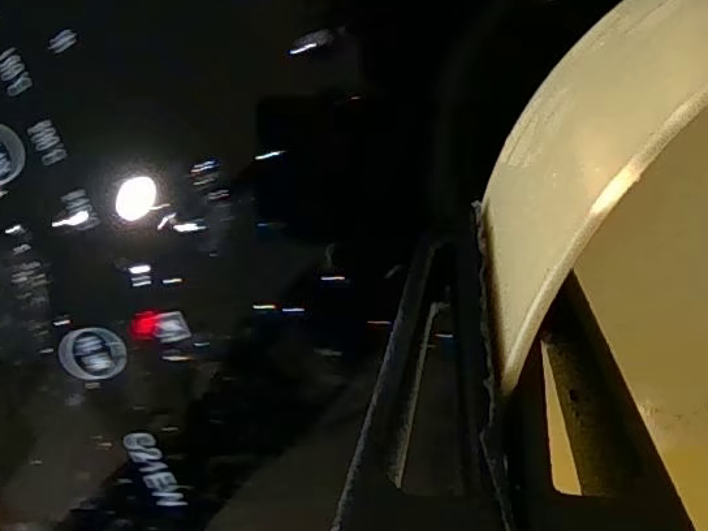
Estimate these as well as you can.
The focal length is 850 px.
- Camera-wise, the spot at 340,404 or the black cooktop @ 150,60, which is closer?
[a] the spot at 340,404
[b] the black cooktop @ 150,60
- b
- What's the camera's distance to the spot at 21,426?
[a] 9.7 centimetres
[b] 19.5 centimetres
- b
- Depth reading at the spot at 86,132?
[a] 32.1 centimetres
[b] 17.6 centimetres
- b
